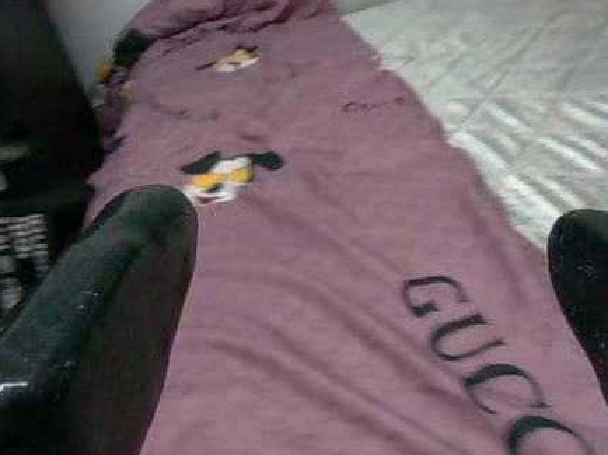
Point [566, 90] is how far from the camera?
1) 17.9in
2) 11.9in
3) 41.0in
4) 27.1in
4
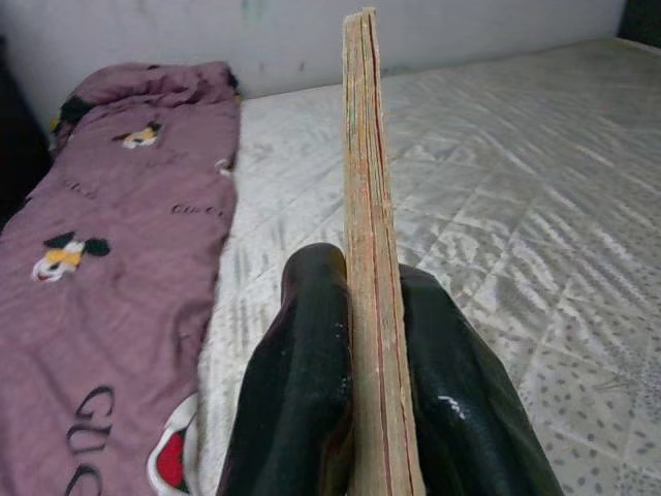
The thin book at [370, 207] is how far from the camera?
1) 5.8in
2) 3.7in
2
